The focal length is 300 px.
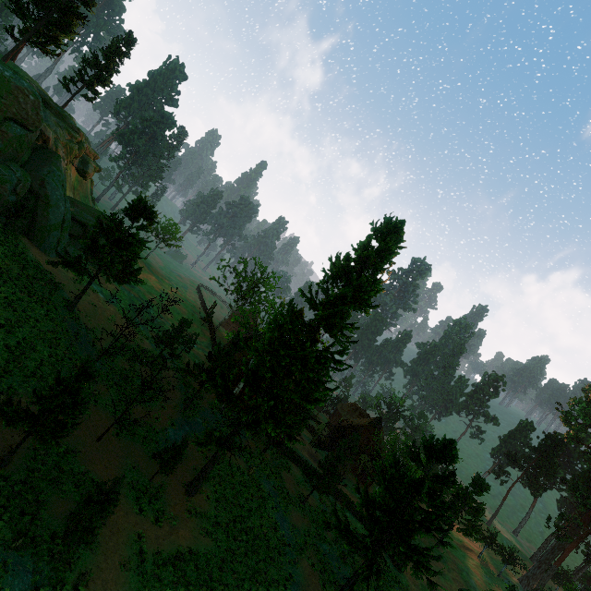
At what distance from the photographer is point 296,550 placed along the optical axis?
75.2ft

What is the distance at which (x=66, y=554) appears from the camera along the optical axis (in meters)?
13.2

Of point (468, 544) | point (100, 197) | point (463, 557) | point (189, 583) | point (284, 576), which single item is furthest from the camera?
point (100, 197)

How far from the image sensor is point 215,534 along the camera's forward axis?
20.0 m

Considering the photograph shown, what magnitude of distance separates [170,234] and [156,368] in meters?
36.6

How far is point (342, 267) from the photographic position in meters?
20.8

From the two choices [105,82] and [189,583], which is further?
[105,82]

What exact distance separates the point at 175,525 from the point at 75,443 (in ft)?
26.5

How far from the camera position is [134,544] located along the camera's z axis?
16.0 m

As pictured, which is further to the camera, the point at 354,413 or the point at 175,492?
the point at 354,413

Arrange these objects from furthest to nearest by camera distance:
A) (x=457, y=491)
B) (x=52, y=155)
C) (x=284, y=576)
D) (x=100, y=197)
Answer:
(x=100, y=197)
(x=457, y=491)
(x=52, y=155)
(x=284, y=576)

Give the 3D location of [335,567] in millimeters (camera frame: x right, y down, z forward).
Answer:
(3239, 21929, 23828)

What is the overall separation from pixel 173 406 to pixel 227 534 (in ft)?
36.8

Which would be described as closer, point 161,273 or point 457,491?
point 457,491

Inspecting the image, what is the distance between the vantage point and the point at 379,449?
4153 centimetres

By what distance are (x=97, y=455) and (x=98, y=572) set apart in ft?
21.0

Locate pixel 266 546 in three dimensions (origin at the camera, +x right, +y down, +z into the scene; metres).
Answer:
(-2.13, 18.40, 21.69)

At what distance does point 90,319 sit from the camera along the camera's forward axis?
2822 centimetres

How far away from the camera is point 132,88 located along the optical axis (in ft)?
244

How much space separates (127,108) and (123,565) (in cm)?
9571

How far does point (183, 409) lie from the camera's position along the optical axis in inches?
1096

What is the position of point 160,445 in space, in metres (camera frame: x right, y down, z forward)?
(-10.47, 11.61, 22.86)

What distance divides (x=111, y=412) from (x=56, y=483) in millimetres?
6925
